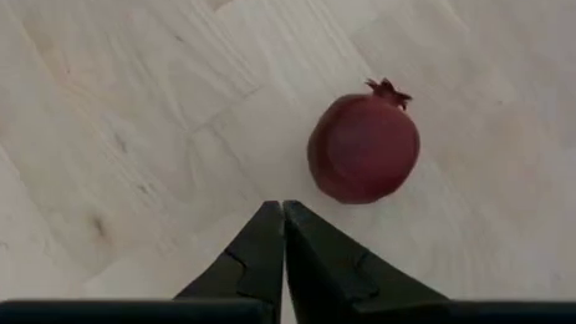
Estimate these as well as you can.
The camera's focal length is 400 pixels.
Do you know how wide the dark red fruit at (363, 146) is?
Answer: roughly 4.0 cm
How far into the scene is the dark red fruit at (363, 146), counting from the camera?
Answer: roughly 15.3 cm
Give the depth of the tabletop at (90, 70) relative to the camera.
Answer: roughly 21.6 cm
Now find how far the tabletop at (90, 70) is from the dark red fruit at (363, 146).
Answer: roughly 14.9 cm
